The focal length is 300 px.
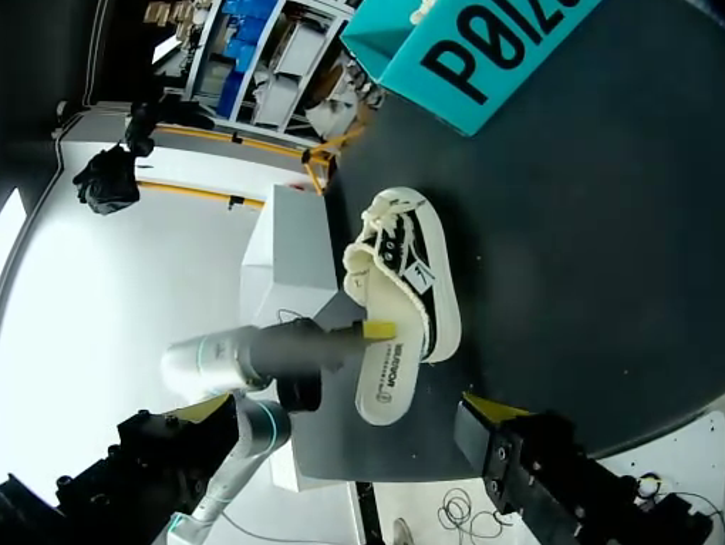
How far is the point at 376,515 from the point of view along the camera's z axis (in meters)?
1.431

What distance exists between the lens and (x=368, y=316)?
0.371 metres

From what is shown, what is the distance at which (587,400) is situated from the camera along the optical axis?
0.193m

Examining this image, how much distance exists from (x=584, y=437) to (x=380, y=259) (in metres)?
0.285

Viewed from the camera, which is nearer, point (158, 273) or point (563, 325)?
point (563, 325)

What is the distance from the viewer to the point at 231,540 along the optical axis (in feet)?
3.300

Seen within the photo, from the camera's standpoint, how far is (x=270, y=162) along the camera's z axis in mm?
2277

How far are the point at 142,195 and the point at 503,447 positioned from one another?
7.724ft

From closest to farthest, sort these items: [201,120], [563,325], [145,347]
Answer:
[563,325]
[145,347]
[201,120]

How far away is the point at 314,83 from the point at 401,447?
2728 mm

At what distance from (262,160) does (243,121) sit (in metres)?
0.394

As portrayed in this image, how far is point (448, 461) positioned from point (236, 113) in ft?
8.369

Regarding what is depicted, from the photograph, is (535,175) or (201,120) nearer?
(535,175)

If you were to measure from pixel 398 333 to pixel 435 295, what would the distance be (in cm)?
6.2

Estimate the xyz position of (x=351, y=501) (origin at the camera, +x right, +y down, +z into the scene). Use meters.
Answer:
(-0.048, 1.394, 1.449)

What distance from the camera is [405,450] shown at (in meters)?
0.377

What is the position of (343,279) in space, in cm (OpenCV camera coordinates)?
(-3.9, 1.4, 61.7)

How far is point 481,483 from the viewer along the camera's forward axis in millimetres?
948

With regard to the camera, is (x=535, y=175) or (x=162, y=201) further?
(x=162, y=201)

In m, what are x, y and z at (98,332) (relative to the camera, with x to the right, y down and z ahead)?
(-1.516, 0.311, 1.208)

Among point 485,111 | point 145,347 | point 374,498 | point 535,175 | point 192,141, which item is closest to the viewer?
point 535,175

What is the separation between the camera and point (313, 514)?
1307mm

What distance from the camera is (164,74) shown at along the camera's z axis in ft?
7.130
